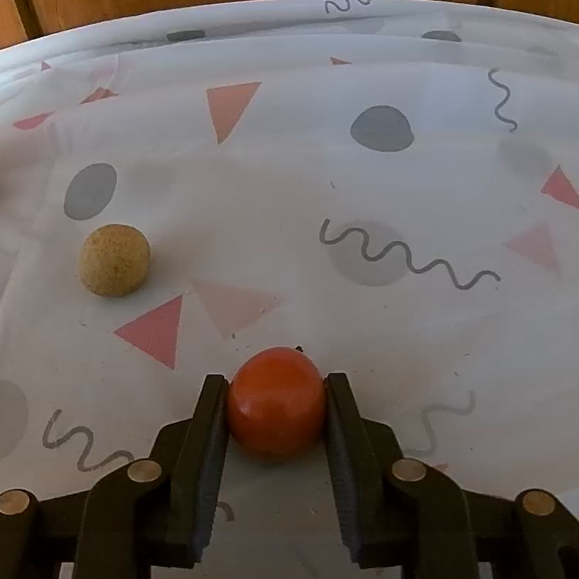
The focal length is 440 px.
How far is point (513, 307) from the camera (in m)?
0.132
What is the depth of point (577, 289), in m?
0.133
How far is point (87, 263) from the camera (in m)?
0.143
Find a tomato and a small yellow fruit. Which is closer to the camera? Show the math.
Tomato: pixel (277, 398), depth ≈ 10.0 cm
Small yellow fruit: pixel (115, 254), depth ≈ 14.1 cm
Compare the depths: 10.0 < 14.1
Closer to the camera: tomato
